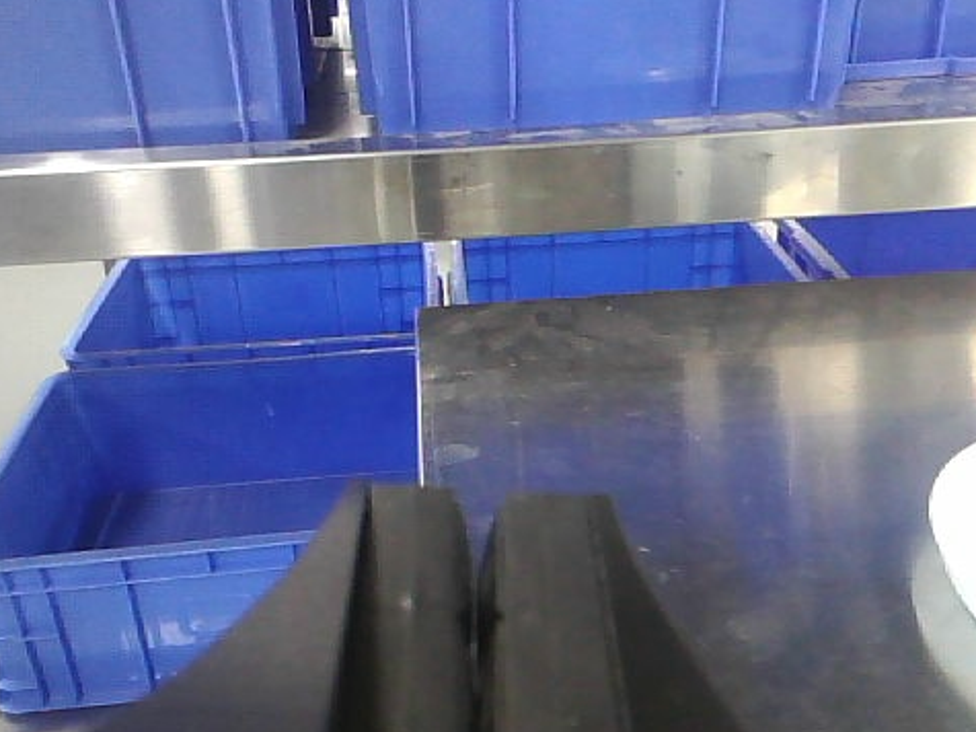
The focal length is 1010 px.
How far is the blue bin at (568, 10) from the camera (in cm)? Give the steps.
Physical span: about 31.5 cm
Opposite edges: (352, 10), (853, 10)
Span in the image = 853 - 352 = 501 px
Depth = focal length * physical span / span in the image = 1010 * 31.5 / 501 = 63.5 cm
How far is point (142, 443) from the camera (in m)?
1.180
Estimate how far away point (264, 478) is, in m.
1.210
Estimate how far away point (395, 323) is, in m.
1.513
